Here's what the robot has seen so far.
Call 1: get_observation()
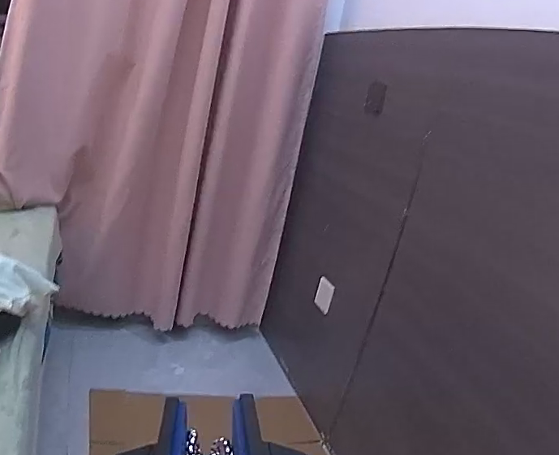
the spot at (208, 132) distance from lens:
1.6 metres.
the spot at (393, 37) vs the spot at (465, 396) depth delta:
0.4 metres.
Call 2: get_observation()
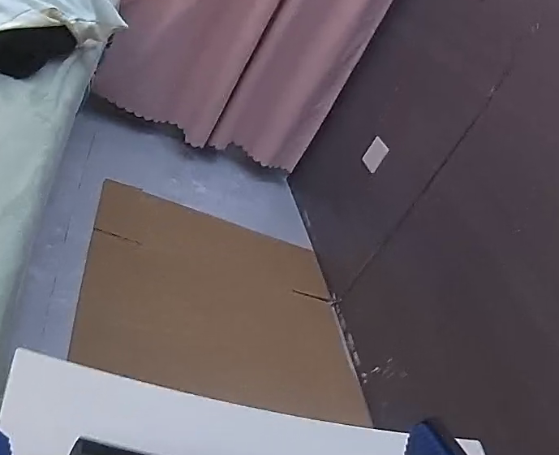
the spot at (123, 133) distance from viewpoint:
1.6 metres.
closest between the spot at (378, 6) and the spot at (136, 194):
The spot at (136, 194).
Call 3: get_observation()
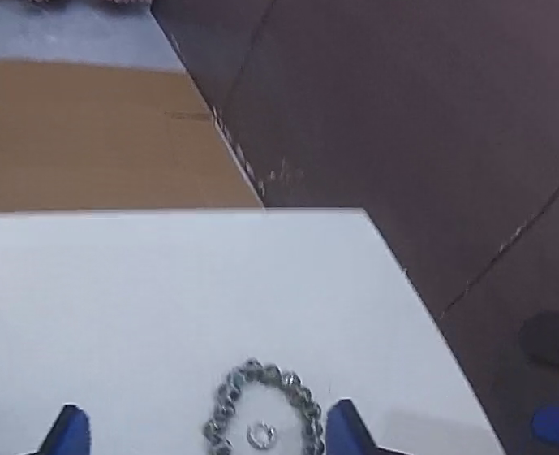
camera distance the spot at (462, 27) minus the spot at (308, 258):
0.4 metres.
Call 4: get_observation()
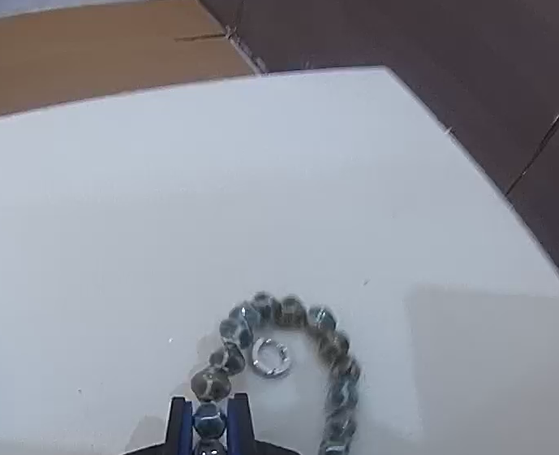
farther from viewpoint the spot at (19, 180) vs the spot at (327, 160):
The spot at (327, 160).
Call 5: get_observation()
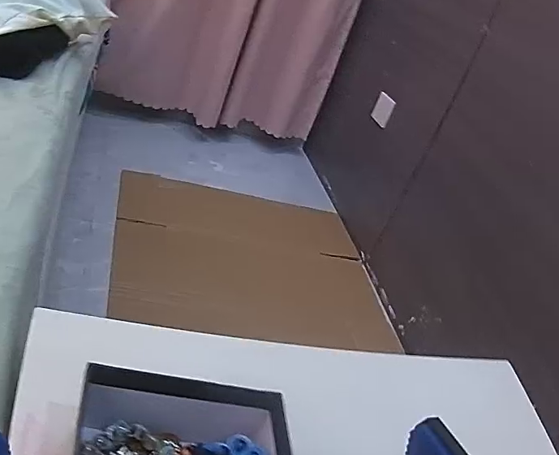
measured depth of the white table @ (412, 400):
0.4 metres.
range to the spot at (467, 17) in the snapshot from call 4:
0.6 metres.
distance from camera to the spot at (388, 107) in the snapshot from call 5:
1.4 metres.
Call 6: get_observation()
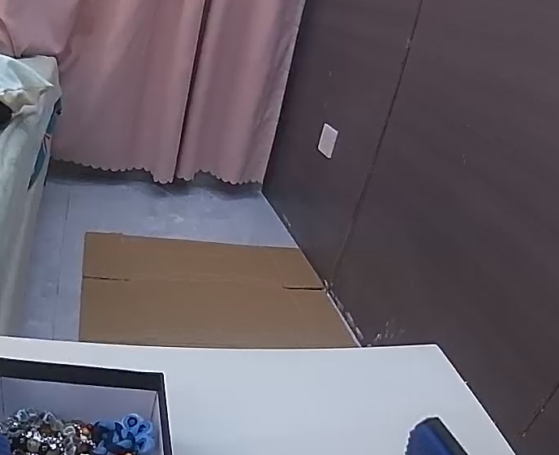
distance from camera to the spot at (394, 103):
1.2 metres.
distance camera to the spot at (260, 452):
0.3 metres.
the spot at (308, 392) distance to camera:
0.4 metres.
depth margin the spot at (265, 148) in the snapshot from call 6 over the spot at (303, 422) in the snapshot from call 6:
1.5 metres.
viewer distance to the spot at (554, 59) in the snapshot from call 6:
0.8 metres.
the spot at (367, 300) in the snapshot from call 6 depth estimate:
1.3 metres.
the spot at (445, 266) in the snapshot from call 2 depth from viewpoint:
1.1 metres.
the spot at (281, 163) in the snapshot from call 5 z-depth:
1.8 metres.
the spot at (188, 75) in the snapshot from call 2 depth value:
1.6 metres.
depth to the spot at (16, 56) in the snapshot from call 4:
0.9 metres.
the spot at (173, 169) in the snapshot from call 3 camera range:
1.1 metres.
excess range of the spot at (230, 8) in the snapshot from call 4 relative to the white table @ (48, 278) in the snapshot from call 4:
1.0 metres.
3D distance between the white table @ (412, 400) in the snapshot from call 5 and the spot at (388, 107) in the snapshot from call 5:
1.2 metres.
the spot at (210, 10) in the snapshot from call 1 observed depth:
1.5 metres.
